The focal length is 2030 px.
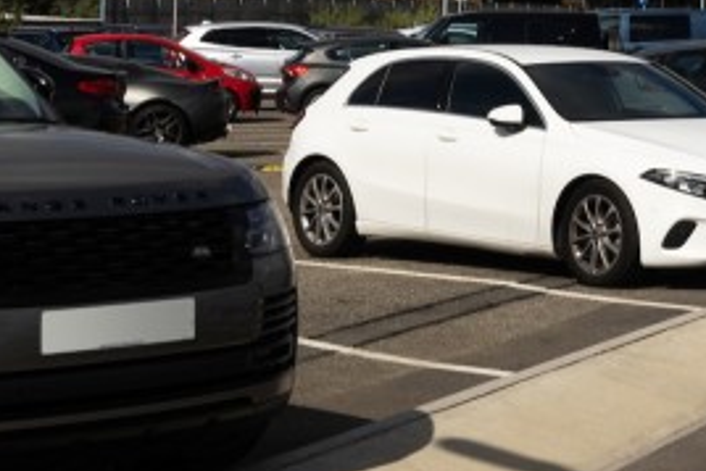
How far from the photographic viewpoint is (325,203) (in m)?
13.9

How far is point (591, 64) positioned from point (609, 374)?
16.7 ft

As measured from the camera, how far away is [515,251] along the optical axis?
42.2 feet

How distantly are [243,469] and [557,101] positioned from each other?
638 centimetres

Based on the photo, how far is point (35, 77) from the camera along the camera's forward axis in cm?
767

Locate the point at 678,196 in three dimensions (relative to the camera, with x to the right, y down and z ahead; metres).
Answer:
(1.94, -0.23, 12.03)

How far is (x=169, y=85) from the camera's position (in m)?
23.8

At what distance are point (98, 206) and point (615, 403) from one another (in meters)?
3.11

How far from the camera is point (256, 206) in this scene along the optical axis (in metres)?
6.46

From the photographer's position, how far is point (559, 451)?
24.8 feet

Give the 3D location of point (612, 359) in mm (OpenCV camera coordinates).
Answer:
(1147, 548, 8929)

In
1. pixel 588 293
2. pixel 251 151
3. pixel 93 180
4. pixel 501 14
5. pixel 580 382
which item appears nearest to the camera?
pixel 93 180

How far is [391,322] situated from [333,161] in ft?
9.38

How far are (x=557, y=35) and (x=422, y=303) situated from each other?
22358mm

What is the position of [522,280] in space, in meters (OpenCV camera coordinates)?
(1.08, 0.28, 12.83)

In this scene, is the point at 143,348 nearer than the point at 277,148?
Yes

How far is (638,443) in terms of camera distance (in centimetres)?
787

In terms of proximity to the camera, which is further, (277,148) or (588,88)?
(277,148)

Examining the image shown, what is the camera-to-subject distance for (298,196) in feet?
46.1

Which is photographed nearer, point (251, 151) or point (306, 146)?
point (306, 146)

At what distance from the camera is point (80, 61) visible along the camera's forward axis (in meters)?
22.5

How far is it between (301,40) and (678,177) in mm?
28000

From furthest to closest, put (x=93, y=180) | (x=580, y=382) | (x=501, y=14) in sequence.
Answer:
(x=501, y=14)
(x=580, y=382)
(x=93, y=180)
